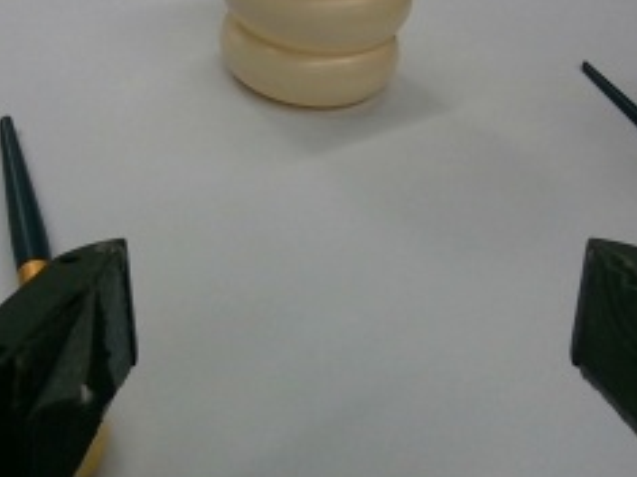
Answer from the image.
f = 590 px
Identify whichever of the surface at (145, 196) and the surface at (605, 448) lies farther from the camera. The surface at (145, 196)
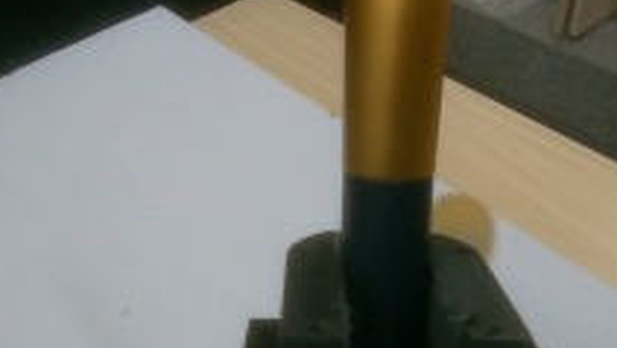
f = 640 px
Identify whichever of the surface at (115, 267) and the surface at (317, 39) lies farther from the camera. The surface at (317, 39)
